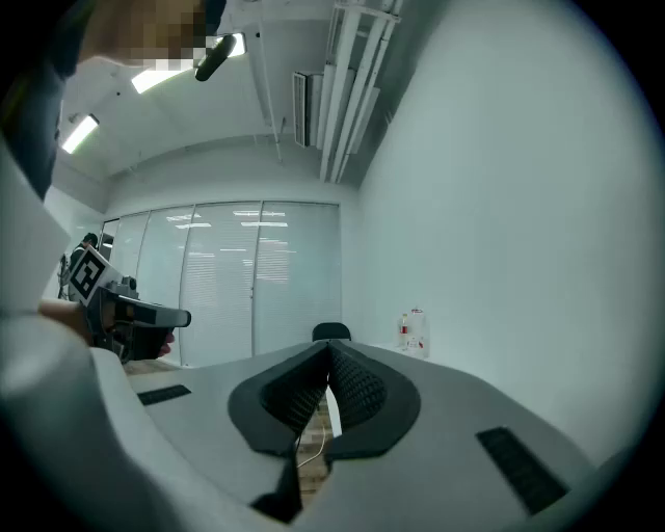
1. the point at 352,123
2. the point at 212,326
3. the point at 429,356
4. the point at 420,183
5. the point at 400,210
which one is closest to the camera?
the point at 429,356

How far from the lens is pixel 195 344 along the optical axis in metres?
1.558

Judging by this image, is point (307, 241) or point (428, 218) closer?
point (428, 218)

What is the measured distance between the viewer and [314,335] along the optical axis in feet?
5.506

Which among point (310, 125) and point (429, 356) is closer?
point (429, 356)

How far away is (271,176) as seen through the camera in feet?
6.850

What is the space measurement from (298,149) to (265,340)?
288.2cm

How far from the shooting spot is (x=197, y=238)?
1.804 meters

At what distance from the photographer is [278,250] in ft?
6.347

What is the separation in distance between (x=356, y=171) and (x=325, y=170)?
61.9cm

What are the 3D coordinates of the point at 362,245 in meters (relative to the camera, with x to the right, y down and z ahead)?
(0.391, -0.233, 2.024)

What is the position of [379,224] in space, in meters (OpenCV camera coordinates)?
(0.473, -0.384, 1.502)

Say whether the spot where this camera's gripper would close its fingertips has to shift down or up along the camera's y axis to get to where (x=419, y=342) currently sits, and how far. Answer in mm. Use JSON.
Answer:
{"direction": "down", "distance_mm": 384}

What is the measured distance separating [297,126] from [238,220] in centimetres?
141.1

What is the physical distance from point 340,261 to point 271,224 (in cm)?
103.2

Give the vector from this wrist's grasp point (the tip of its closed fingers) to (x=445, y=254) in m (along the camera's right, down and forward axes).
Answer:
(0.588, -0.102, 0.598)

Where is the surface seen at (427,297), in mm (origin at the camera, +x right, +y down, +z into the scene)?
(559, 201, 828)

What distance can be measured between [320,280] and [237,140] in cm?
285.6

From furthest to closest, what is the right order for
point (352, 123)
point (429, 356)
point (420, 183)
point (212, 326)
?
point (212, 326), point (352, 123), point (420, 183), point (429, 356)

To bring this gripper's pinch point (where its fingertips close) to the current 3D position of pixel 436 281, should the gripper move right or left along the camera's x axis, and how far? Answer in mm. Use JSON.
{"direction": "right", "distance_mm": 576}

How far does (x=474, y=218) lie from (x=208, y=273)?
257.3 cm

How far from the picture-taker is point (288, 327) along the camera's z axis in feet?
5.844

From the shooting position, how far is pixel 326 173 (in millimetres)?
2086

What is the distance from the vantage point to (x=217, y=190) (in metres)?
1.935

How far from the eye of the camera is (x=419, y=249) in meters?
0.918

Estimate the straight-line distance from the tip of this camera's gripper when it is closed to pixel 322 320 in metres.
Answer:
1.864

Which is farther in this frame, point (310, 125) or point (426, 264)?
point (310, 125)
